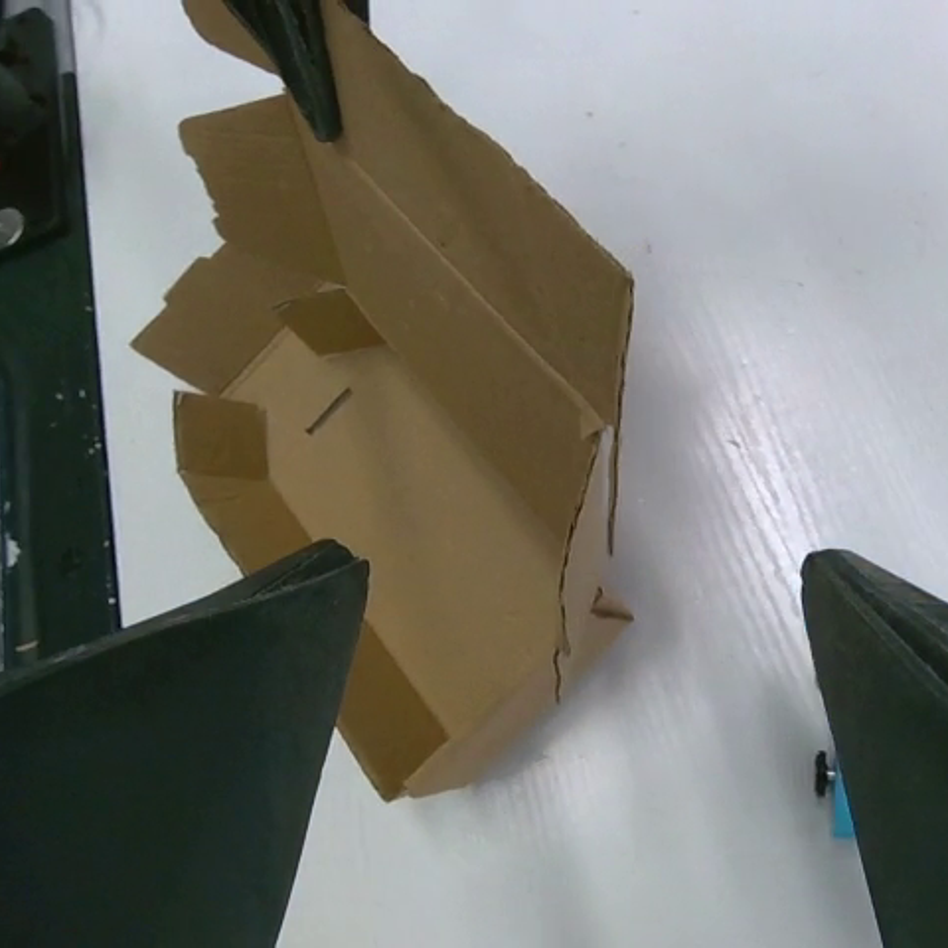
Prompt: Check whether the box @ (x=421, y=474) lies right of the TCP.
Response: No.

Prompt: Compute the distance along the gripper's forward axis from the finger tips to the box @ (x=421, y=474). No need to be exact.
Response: 15cm.

